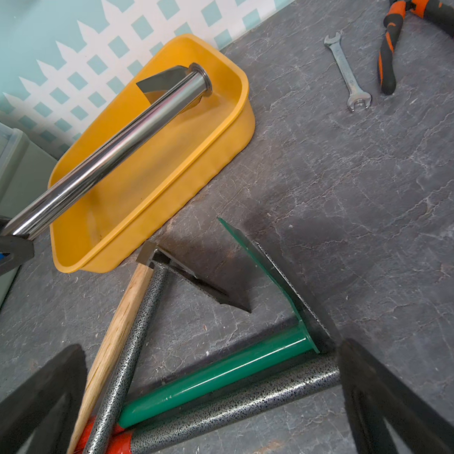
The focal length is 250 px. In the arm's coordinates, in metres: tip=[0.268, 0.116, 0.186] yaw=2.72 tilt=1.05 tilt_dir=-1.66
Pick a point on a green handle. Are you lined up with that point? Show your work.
Green handle: at (289, 342)
Spot straight below the gripper: (301, 366)
Offset right in the image ~ -0.007 m
Offset up in the image ~ 0.016 m
Image right, in the arm's axes = (cos(yaw), sin(yaw)) = (cos(2.72), sin(2.72)) = (-0.912, 0.409)
Image up, in the arm's axes = (-sin(yaw), cos(yaw)) = (-0.409, -0.912)
Move = offset right * image right + offset up * image up = -0.007 * (-0.912, 0.409) + 0.016 * (-0.409, -0.912) = (0.000, -0.017) m
New position = tip + move = (0.268, 0.116) + (0.000, -0.017) = (0.268, 0.099) m
Distance to move = sqrt(0.000**2 + (-0.017)**2) = 0.017 m
Lined up (within 0.02 m)? 0.017 < 0.02, so yes
